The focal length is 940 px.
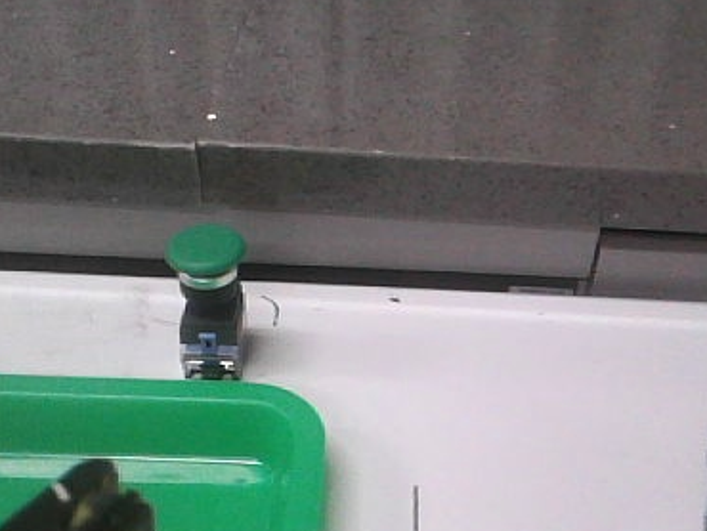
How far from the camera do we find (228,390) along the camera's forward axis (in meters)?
0.445

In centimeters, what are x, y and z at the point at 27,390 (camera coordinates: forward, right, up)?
(44.3, -14.9, -5.7)

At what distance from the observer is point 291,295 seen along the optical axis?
0.554 meters

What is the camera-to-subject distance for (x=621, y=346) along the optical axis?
1.708 feet

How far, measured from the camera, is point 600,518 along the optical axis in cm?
42.8

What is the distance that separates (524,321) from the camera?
536 mm

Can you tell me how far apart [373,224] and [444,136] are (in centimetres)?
6.7

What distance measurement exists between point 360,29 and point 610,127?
18.8 cm

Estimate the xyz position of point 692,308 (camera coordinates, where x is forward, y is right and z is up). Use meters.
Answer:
(0.547, 0.200, -0.025)

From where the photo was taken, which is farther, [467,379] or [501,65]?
[501,65]

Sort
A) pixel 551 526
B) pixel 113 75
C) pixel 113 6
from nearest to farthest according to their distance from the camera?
pixel 551 526
pixel 113 75
pixel 113 6

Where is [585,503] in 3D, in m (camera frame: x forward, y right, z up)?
(0.433, 0.108, -0.110)

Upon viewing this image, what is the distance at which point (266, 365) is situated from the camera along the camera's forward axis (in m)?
0.504

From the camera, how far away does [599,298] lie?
1.820 feet

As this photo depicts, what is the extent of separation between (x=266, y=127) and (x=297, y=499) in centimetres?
21.3

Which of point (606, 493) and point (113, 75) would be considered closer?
point (606, 493)

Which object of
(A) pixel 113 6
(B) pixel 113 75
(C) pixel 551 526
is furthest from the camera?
(A) pixel 113 6

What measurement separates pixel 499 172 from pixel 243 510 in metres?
0.217

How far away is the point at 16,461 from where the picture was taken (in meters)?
0.448

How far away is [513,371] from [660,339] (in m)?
0.092

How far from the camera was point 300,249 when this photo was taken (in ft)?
1.827

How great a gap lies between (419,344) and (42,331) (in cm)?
20.6

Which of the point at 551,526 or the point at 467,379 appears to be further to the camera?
the point at 467,379
